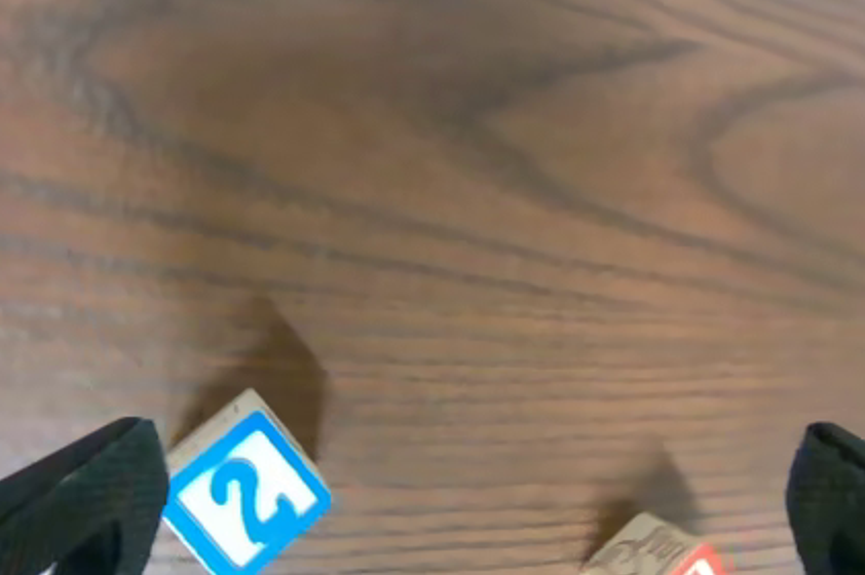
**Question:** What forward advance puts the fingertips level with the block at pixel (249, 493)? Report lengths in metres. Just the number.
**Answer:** 0.038

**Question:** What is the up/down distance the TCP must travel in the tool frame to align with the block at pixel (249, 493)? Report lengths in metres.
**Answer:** 0.051 down

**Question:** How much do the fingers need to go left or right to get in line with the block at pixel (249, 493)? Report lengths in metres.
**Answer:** 0.050 left

